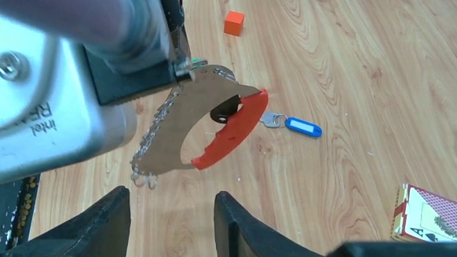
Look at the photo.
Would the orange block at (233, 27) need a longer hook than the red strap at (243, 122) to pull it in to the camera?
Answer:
yes
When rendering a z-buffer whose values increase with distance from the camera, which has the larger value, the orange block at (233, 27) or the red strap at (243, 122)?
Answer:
the orange block
